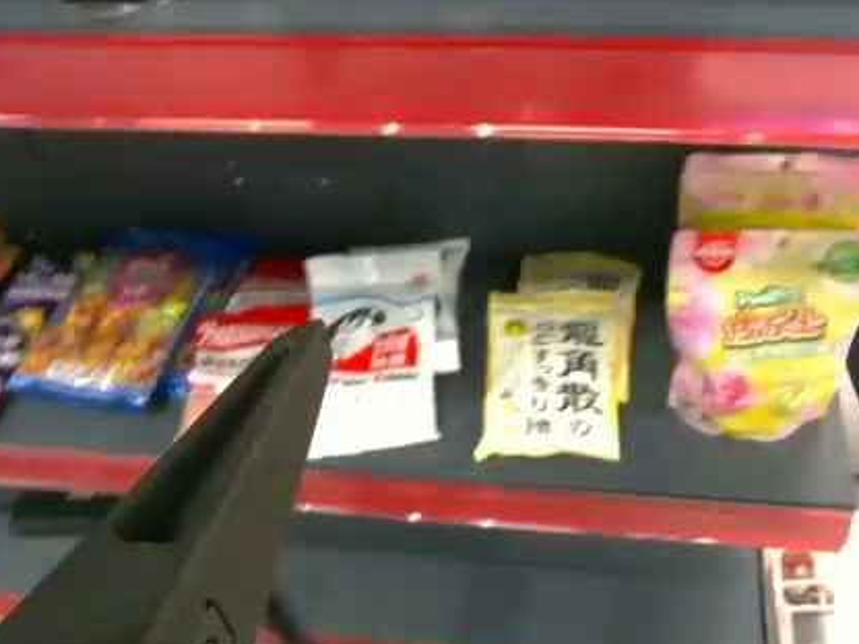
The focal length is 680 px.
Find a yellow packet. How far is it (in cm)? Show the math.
Location: (554, 376)
Opposite edges: (488, 374), (612, 378)
Size in the image = √((612 - 488)² + (378 - 374)²) = 124 px
Physical size ≈ 12.2 cm
Distance from the camera = focal length · physical size / size in the image = 680 · 12.2 / 124 = 66.9 cm
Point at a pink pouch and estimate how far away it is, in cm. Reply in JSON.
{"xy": [781, 325], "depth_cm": 54.5}
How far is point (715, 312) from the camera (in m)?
0.55
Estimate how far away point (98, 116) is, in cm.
31.2
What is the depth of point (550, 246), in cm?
76.9
